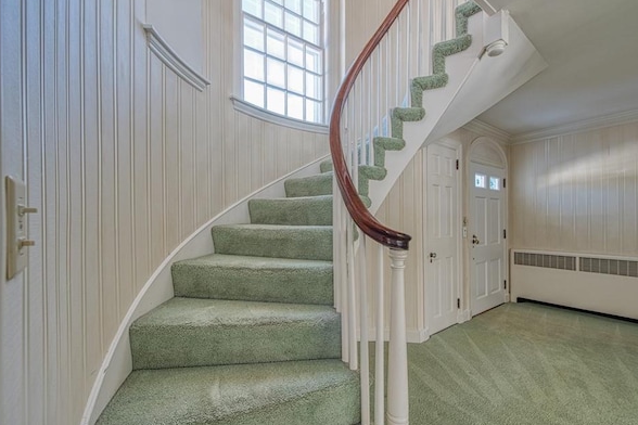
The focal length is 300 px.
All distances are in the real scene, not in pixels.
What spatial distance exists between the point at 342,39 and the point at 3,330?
3.58 metres

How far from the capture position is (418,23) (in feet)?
6.76

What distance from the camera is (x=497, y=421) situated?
1.69 meters

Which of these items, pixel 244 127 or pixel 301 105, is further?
pixel 301 105

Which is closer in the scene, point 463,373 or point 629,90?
point 463,373

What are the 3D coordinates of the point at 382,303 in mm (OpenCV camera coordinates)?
(262, 376, 1236)

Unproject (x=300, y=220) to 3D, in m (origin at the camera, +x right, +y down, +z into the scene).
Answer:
(-0.14, 0.06, 2.23)

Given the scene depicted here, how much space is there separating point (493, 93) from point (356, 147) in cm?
150

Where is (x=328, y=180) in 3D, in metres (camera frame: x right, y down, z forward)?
(0.07, -0.26, 2.44)

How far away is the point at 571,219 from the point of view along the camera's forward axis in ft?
12.4

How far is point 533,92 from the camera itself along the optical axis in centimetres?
291

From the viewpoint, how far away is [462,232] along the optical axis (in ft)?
11.1

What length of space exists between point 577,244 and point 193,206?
440cm

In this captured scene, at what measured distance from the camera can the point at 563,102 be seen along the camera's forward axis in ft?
10.3

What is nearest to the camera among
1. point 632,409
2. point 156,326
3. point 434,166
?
point 156,326

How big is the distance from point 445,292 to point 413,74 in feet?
7.07

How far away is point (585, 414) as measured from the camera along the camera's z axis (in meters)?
1.74

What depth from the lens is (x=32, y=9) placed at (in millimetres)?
642

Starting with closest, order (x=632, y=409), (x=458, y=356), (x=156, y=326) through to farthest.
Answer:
(x=156, y=326) → (x=632, y=409) → (x=458, y=356)

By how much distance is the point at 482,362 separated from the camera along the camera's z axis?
238 cm

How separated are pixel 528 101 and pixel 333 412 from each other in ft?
11.3

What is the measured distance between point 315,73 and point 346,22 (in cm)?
60

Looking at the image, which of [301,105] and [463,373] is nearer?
[463,373]
